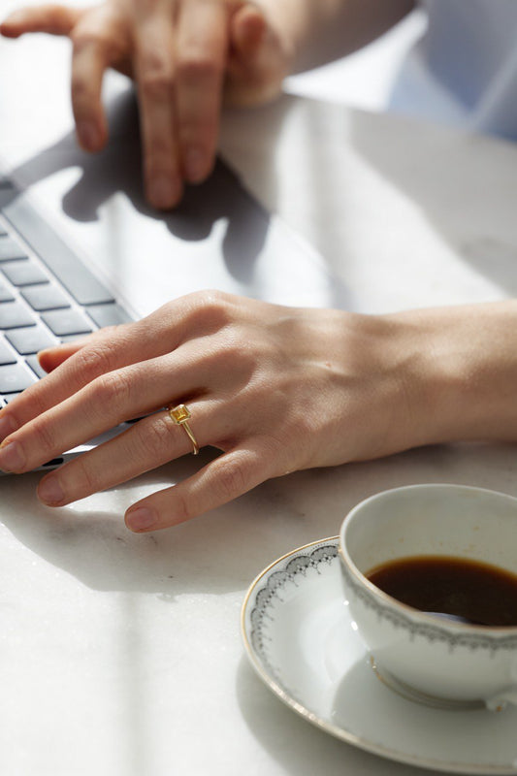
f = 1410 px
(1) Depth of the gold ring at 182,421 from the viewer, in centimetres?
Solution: Close to 49.3 cm.
